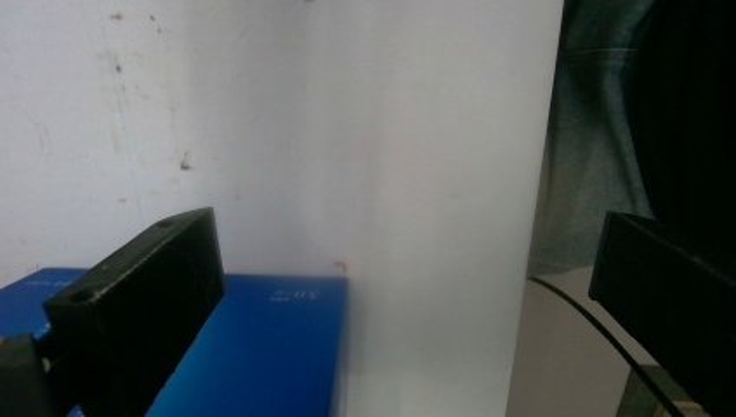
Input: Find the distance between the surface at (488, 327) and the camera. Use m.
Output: 0.310 m
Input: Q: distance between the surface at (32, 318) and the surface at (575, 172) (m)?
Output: 0.449 m
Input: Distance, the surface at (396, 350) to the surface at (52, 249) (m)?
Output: 0.285 m
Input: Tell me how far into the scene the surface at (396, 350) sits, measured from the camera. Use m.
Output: 0.316 m
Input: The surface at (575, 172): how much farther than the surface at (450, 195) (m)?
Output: 0.096 m
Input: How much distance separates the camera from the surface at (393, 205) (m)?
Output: 0.279 m
